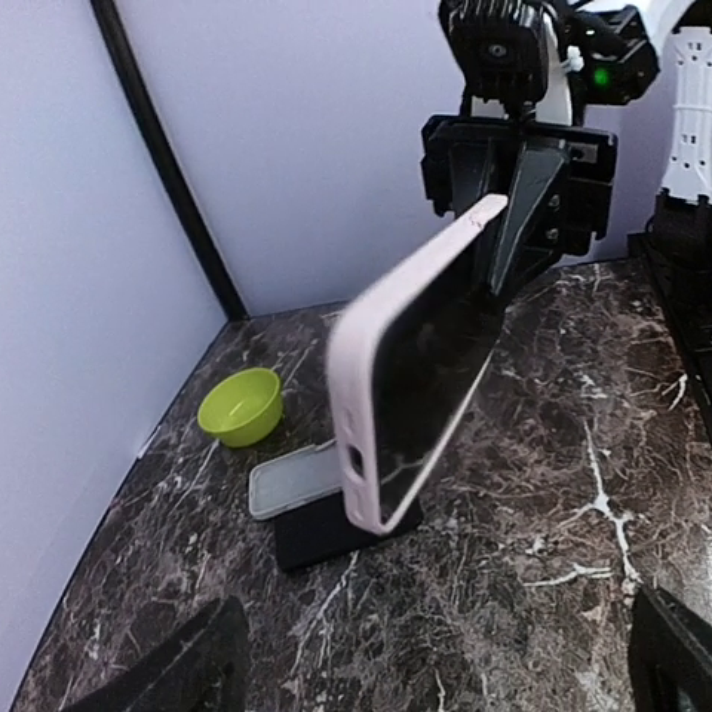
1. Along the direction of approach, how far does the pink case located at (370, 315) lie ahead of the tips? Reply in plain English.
5.3 cm or so.
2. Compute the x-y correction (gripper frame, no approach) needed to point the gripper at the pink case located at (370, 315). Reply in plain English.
You'd move 1.7 cm left and 4.7 cm up.
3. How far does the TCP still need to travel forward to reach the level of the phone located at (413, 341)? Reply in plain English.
6.3 cm.
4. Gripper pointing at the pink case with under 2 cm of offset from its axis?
No.
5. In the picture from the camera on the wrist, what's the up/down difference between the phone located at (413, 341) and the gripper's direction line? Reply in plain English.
Jog 3.5 cm up.
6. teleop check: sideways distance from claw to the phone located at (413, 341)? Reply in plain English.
0.7 cm left.
